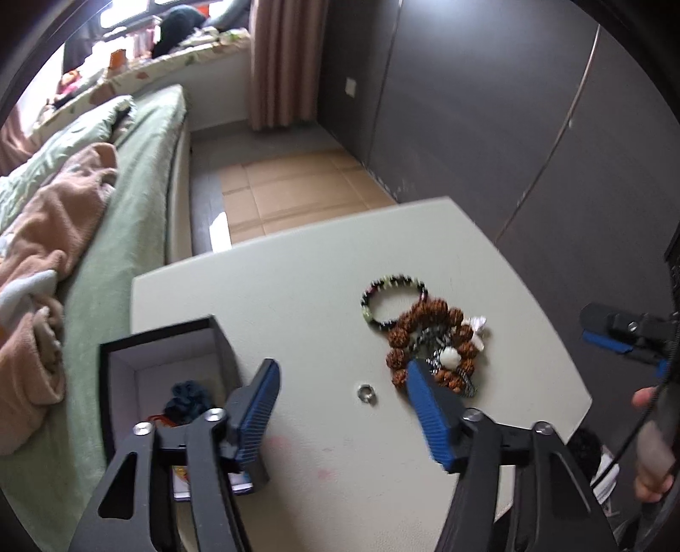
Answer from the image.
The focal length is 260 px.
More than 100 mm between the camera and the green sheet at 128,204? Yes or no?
yes
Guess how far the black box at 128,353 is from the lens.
~147 mm
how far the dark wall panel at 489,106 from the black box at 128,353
~856 mm
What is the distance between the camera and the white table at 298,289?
~247 mm
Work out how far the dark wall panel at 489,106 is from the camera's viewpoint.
~484 mm
